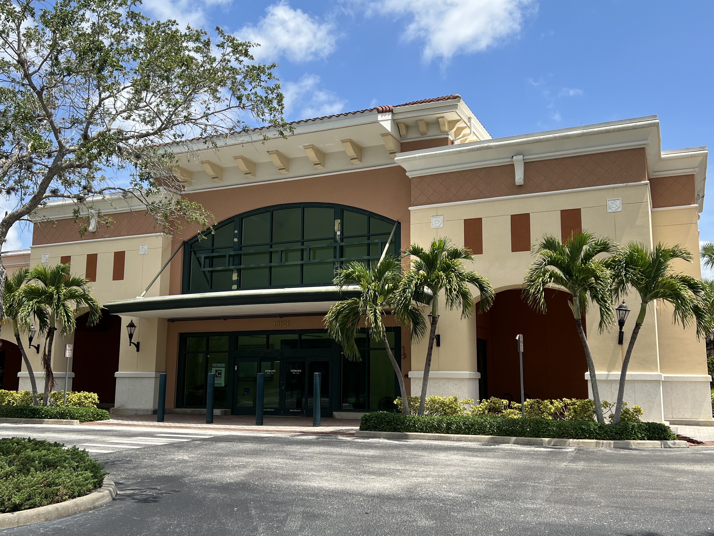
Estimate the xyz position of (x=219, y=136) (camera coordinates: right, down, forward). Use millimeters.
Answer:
(-2427, -2306, 11242)

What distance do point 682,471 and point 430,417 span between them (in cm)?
660

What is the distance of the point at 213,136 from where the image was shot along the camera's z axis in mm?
11219

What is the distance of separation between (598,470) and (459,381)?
7.77 m

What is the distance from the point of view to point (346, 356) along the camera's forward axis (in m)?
18.0

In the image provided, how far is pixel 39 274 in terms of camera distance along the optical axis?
21.2 meters

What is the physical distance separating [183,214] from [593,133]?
446 inches

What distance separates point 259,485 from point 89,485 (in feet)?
7.20

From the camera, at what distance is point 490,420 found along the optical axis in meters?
15.2

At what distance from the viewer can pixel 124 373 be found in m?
23.0

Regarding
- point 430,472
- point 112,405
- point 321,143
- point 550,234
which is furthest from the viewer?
point 112,405

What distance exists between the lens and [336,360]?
2088cm

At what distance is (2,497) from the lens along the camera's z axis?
22.5 feet

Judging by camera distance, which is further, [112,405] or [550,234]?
[112,405]

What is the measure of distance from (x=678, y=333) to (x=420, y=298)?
8.11 m

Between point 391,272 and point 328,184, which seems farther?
point 328,184

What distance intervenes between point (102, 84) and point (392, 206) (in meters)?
11.6

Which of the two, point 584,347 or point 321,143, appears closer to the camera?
point 584,347

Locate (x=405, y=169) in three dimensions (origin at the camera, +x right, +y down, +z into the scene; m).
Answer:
(1.52, -3.05, 19.80)

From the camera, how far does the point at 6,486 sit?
277 inches

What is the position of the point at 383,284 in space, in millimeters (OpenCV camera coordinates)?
(676, 424, 16188)

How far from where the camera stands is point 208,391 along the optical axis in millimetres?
19578

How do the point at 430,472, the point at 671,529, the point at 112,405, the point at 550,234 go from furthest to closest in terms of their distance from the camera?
1. the point at 112,405
2. the point at 550,234
3. the point at 430,472
4. the point at 671,529
